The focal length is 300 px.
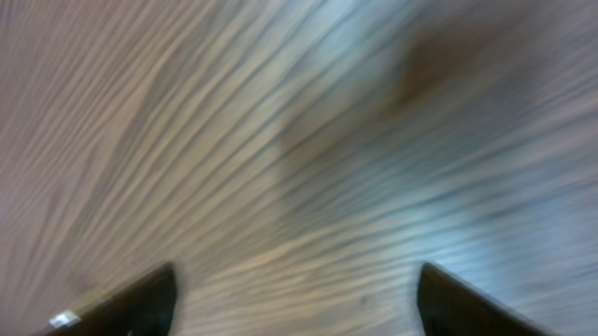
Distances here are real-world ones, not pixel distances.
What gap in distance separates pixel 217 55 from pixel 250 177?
0.065m

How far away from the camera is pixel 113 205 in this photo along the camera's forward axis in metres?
0.217

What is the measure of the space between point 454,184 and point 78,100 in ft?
0.712

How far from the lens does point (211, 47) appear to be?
0.144m

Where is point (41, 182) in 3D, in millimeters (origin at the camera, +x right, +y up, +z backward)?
(-198, -12, -234)

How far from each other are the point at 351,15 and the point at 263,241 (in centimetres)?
13.1

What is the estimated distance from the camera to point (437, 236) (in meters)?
0.148

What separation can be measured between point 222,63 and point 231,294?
16.0 cm

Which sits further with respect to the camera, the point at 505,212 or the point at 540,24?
the point at 505,212

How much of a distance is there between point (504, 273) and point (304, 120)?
4.79 inches

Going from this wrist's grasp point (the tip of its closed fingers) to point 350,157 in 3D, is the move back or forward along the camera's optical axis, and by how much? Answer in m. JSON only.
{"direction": "forward", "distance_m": 0.051}

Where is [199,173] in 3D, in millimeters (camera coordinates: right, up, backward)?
(-57, -4, -179)

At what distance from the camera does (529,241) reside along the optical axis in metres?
0.135

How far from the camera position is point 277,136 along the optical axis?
0.153 m

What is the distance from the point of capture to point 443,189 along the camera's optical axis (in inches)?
5.43

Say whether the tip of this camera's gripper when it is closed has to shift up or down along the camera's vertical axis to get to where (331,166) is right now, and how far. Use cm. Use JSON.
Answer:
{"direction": "up", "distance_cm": 3.5}

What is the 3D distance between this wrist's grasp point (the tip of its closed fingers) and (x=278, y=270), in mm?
103

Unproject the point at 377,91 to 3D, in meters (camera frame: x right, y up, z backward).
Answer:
(0.034, 0.032, -0.129)

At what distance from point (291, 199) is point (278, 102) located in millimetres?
53

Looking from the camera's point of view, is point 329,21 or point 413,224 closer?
point 329,21

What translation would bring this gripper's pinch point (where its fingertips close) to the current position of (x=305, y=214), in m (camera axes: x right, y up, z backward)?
(0.005, 0.009, -0.073)

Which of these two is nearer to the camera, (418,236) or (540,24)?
(540,24)

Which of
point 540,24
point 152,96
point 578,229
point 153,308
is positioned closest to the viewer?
point 153,308

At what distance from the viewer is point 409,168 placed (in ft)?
0.455

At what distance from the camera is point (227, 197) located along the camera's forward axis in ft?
0.591

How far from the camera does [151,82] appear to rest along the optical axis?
0.163m

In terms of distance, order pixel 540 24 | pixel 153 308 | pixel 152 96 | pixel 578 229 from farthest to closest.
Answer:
1. pixel 152 96
2. pixel 578 229
3. pixel 540 24
4. pixel 153 308
